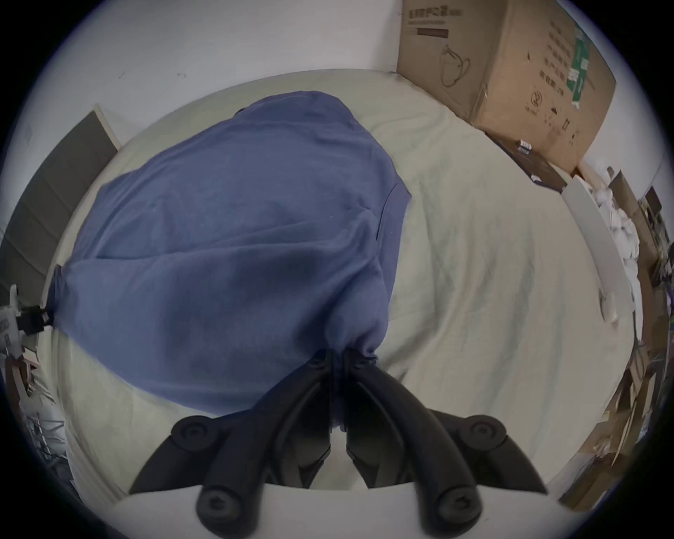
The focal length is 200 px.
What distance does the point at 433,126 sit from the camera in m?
0.248

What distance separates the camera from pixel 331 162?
184mm

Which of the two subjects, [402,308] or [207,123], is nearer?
[402,308]

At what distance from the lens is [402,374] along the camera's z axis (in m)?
0.108

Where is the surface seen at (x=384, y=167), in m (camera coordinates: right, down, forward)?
(0.048, -0.103, 0.180)

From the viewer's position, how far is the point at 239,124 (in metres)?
0.221

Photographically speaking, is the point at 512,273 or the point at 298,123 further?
the point at 298,123

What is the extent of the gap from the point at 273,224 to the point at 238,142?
165 mm

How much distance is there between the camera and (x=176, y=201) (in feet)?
0.558

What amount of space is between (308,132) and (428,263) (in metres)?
0.208

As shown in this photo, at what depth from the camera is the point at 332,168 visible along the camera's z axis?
0.179 meters

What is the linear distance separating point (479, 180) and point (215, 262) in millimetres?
292

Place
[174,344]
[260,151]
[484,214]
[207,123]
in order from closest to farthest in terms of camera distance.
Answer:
[174,344]
[484,214]
[260,151]
[207,123]

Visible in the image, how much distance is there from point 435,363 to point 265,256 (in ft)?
0.442

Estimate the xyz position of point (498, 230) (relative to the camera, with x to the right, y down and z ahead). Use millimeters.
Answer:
(164, -40, 156)

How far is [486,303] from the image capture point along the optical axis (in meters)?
0.126

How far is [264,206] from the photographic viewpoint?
0.161m

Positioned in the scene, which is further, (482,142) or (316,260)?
(482,142)

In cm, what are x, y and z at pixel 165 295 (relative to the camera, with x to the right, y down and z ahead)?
(-13.6, 2.0, 11.9)

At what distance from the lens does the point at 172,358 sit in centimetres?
10.3

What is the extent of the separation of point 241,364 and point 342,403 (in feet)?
0.220

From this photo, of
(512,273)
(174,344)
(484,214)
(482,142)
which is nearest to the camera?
(174,344)

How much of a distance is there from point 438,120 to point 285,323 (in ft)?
1.321
